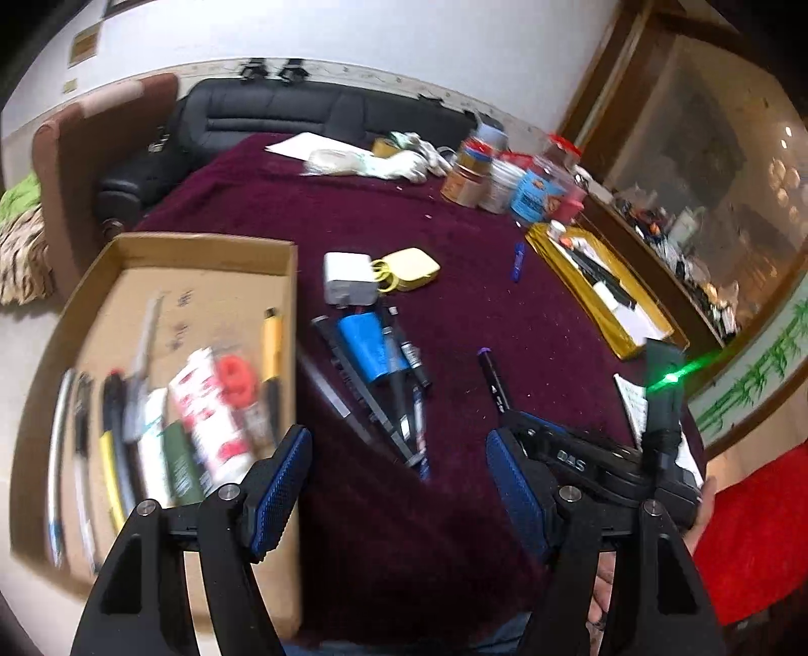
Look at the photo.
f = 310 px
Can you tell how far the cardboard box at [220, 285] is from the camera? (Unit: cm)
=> 25.4 centimeters
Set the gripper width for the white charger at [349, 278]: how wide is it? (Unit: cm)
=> 4.8 centimeters
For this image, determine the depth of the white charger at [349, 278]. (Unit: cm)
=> 27.8 centimeters
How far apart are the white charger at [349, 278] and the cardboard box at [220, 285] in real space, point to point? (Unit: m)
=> 0.125 meters
